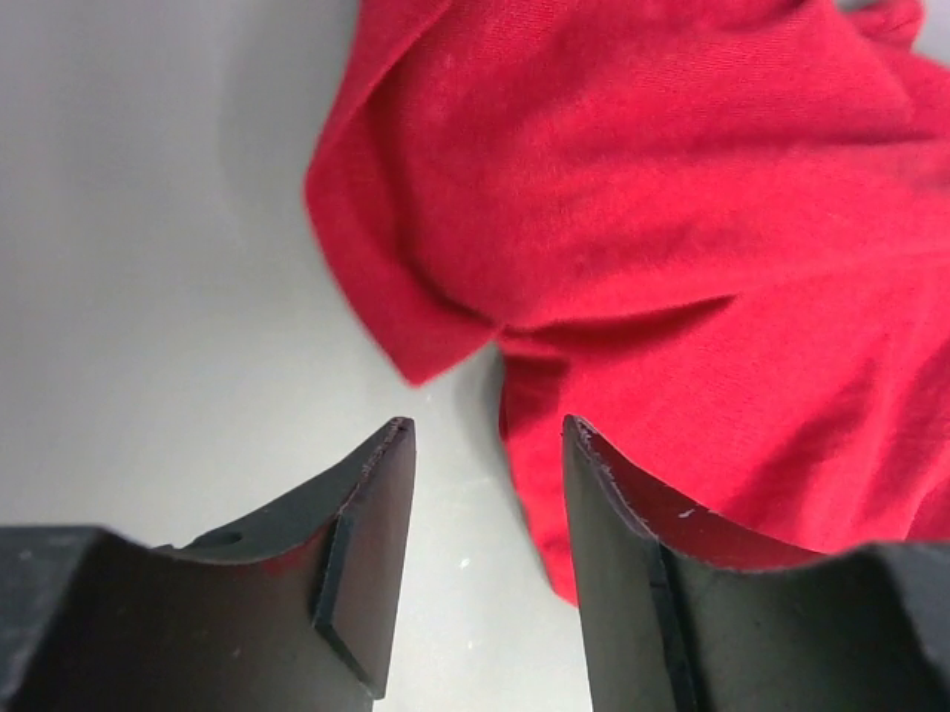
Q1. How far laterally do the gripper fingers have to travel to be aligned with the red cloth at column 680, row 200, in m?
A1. Should be 0.062 m right.

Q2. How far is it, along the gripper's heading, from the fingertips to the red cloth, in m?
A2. 0.076 m from the fingertips.

